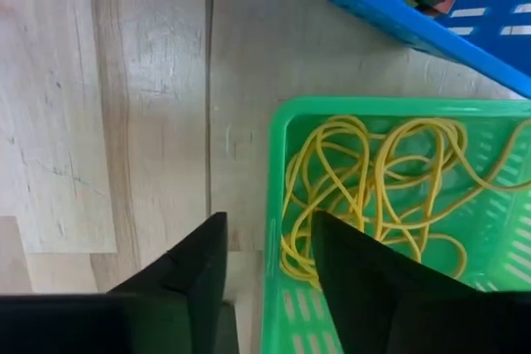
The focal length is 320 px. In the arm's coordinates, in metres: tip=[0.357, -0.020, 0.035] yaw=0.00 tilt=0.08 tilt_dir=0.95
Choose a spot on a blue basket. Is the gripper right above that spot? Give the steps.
Blue basket: at (498, 35)
Where the gripper would land: (264, 187)
Error right in the image ≈ 0.069 m
Error up in the image ≈ 0.063 m
Image right, in the arm's axes = (cos(yaw), sin(yaw)) = (cos(0.00), sin(0.00)) = (1.000, 0.000)
Image up, in the arm's axes = (-sin(yaw), cos(yaw)) = (0.000, 1.000)
Move = error right * image right + error up * image up = 0.069 * (1.000, 0.000) + 0.063 * (0.000, 1.000) = (0.069, 0.063) m
Target = tip + move = (0.357, -0.020) + (0.069, 0.063) = (0.426, 0.043) m
Distance to move = sqrt(0.069^2 + 0.063^2) = 0.093 m
Lined up (within 0.02 m)? 0.093 >= 0.02, so no
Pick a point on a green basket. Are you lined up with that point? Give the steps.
Green basket: at (506, 225)
Where the gripper would land: (264, 187)
Error right in the image ≈ 0.128 m
Error up in the image ≈ -0.023 m
Image right, in the arm's axes = (cos(yaw), sin(yaw)) = (cos(0.00), sin(0.00)) = (1.000, 0.000)
Image up, in the arm's axes = (-sin(yaw), cos(yaw)) = (0.000, 1.000)
Move = error right * image right + error up * image up = 0.128 * (1.000, 0.000) + (-0.023) * (0.000, 1.000) = (0.128, -0.023) m
Target = tip + move = (0.357, -0.020) + (0.128, -0.023) = (0.485, -0.043) m
Distance to move = sqrt(0.128^2 + (-0.023)^2) = 0.130 m
Lined up (within 0.02 m)? 0.130 >= 0.02, so no
